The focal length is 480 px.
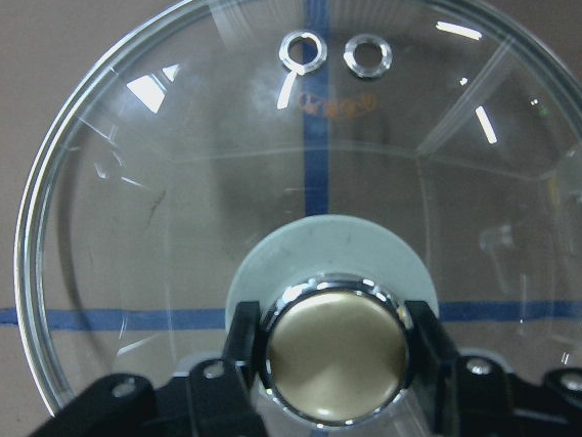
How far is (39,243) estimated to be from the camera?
0.207 metres

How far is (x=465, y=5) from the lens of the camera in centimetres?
18.2

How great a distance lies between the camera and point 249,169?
0.658 ft

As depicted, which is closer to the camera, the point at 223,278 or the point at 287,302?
the point at 287,302

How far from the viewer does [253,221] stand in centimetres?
20.6

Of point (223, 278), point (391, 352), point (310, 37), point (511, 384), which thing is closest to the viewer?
point (511, 384)

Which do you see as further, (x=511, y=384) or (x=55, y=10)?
(x=55, y=10)

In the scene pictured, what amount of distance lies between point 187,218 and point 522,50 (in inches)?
5.97

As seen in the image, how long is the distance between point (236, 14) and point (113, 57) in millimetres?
52

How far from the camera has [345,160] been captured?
200mm

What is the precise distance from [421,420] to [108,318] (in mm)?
154

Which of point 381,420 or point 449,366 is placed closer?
point 449,366

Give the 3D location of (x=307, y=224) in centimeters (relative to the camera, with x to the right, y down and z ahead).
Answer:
(0.5, 0.2, 15.9)

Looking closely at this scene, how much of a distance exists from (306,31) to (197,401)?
144 mm

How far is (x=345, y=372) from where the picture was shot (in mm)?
136

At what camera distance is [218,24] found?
0.187 meters

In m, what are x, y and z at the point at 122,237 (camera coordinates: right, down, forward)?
(-0.074, 0.008, 0.210)

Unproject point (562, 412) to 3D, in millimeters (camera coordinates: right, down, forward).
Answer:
(56, 40, 98)

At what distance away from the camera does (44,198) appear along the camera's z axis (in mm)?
203

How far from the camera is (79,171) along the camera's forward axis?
0.663 ft

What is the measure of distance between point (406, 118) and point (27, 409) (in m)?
0.222

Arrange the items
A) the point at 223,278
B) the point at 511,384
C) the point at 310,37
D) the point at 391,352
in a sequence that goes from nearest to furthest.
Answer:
the point at 511,384 → the point at 391,352 → the point at 310,37 → the point at 223,278

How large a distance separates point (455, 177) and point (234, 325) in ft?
0.384
